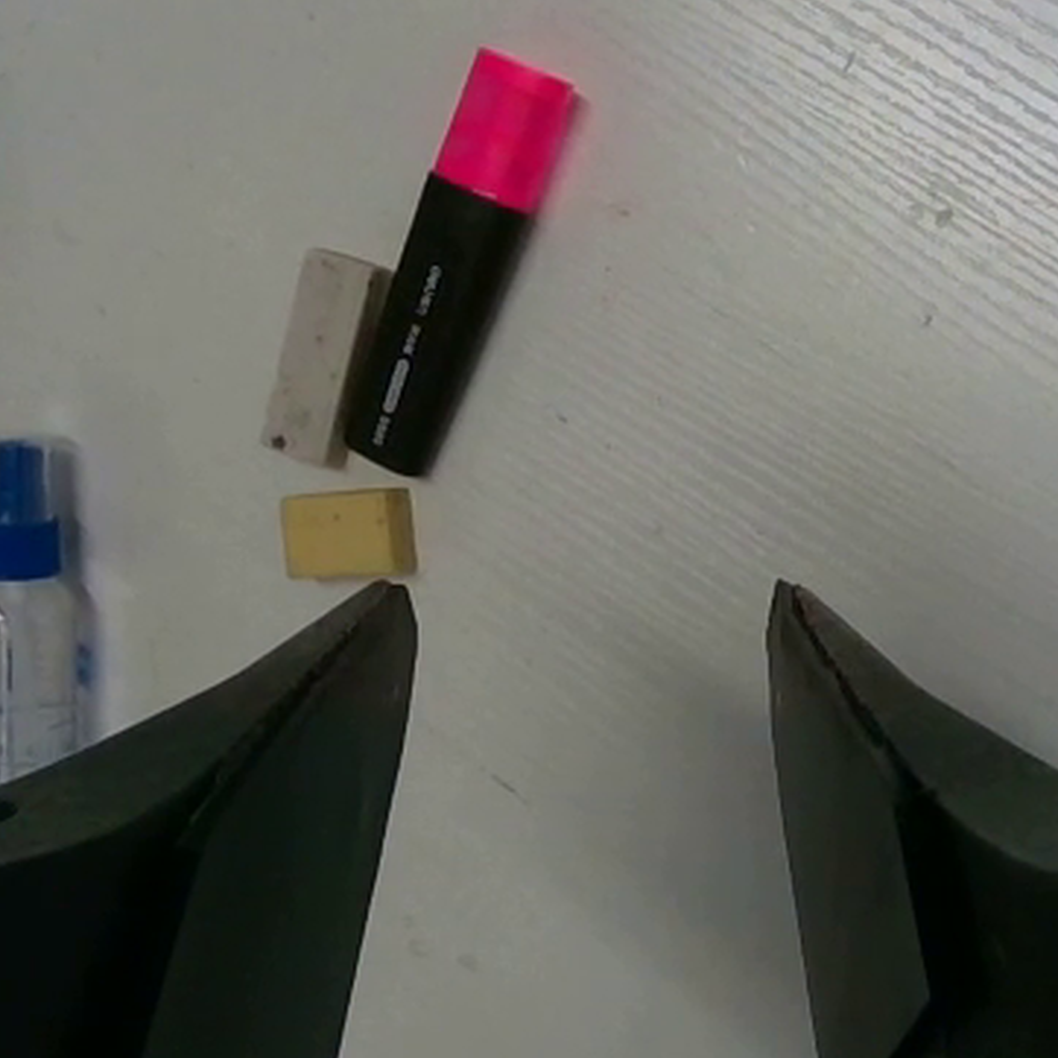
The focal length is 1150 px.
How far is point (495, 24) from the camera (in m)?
0.28
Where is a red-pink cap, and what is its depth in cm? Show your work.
Location: (510, 121)
Endpoints: (483, 194), (533, 69)
Size in pixels = √((533 − 483)² + (194 − 69)²) = 135 px
Real size ≈ 3.1 cm
Distance from the camera = focal length × real size ÷ size in pixels = 1150 × 3.1 ÷ 135 = 26.4 cm
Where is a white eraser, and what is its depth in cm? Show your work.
Location: (340, 290)
Endpoints: (299, 457), (348, 259)
Size in pixels = √((348 − 299)² + (457 − 259)²) = 204 px
Real size ≈ 5.3 cm
Distance from the camera = focal length × real size ÷ size in pixels = 1150 × 5.3 ÷ 204 = 29.9 cm
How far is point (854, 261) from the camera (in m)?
0.26
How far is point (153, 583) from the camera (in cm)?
33.0
